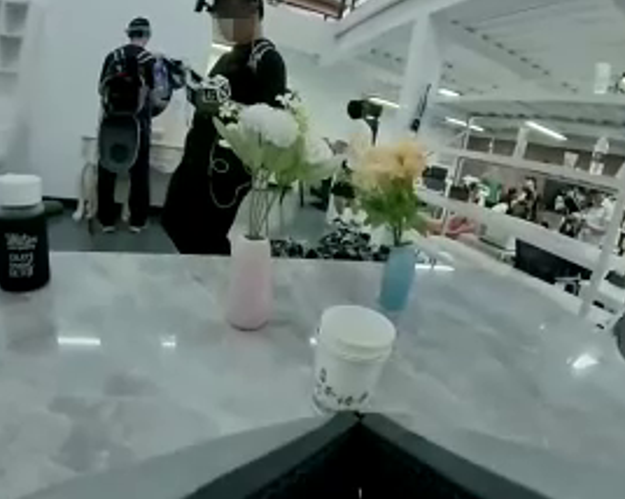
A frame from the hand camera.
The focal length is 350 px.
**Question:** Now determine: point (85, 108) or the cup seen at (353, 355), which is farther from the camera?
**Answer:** Point (85, 108).

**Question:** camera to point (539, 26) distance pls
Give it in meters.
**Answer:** About 2.586 meters.

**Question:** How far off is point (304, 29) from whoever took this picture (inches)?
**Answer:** About 179.5 inches.

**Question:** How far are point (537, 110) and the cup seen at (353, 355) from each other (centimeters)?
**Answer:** About 259.7 centimeters.

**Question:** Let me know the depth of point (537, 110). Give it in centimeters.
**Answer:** About 208.6 centimeters.

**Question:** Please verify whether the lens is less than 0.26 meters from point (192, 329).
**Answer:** No.

